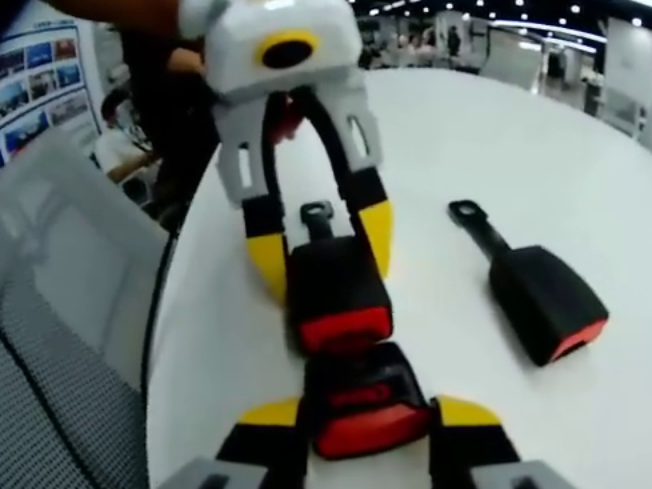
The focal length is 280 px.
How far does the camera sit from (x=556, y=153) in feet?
1.035

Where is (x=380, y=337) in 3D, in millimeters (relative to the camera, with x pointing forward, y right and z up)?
(128, 26, -45)

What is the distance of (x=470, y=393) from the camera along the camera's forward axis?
11.1cm

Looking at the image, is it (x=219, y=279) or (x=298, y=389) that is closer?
(x=298, y=389)

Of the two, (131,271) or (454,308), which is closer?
(454,308)

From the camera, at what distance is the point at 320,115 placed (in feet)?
0.512

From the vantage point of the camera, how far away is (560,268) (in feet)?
0.401

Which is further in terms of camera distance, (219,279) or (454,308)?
(219,279)

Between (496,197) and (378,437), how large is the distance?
241 millimetres

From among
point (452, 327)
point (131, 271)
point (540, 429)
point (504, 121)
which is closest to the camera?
point (540, 429)

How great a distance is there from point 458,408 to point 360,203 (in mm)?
118

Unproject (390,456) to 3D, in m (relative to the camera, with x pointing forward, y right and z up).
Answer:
(0.096, 0.026, -0.093)

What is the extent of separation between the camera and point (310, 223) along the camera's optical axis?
0.231 m

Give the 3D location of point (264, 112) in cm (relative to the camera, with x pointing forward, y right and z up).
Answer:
(14.7, -3.6, 7.6)

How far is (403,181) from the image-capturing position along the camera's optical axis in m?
0.275

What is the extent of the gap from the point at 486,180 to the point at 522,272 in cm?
16.9

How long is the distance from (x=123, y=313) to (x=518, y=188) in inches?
15.03

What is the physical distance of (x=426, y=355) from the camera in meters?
0.133

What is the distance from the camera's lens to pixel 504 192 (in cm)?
24.1

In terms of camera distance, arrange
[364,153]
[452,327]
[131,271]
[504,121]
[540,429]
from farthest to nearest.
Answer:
1. [504,121]
2. [131,271]
3. [364,153]
4. [452,327]
5. [540,429]

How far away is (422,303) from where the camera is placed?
16.0 centimetres

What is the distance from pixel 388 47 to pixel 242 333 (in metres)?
5.798

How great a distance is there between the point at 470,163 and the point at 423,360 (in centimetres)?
26.1
